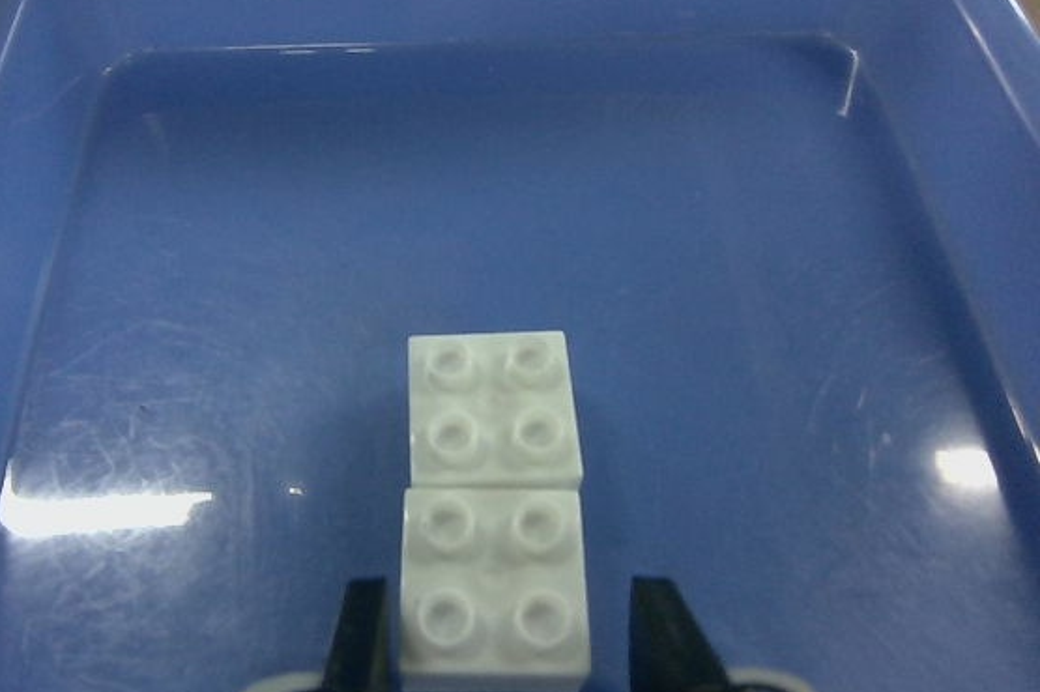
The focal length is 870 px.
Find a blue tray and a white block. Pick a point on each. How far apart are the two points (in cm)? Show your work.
Blue tray: pixel (227, 152), depth ≈ 23.2 cm
White block: pixel (492, 423), depth ≈ 16.6 cm
Difference in the image plane ≈ 9.3 cm
Depth difference = 23.2 - 16.6 = 6.6 cm
Total distance = √(difference in the image plane² + depth difference²) = √(9.3² + 6.6²) = 11.4 cm
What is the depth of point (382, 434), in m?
0.187
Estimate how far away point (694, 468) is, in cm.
18.2
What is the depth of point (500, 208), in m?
0.221
